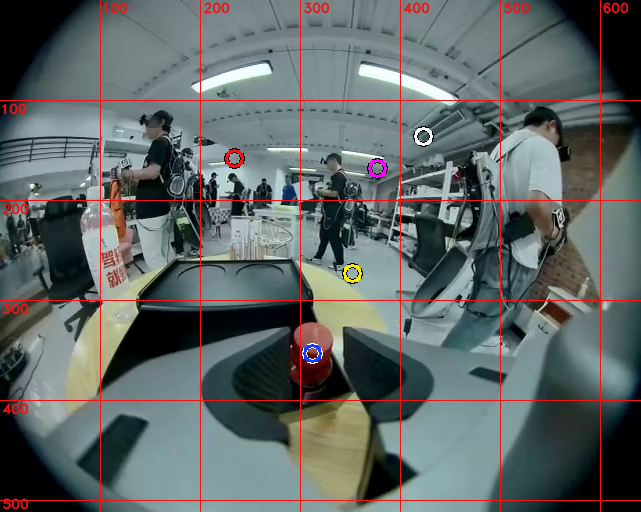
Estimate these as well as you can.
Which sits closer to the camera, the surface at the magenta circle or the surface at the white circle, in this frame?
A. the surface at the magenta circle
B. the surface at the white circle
B
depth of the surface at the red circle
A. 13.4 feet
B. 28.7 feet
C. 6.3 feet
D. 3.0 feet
A
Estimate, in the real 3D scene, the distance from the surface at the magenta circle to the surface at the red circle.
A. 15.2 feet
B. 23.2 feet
A
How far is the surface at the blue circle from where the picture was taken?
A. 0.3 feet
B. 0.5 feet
A
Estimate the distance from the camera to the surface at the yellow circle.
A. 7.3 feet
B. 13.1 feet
A
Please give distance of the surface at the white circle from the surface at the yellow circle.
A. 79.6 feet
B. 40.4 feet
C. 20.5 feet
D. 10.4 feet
D
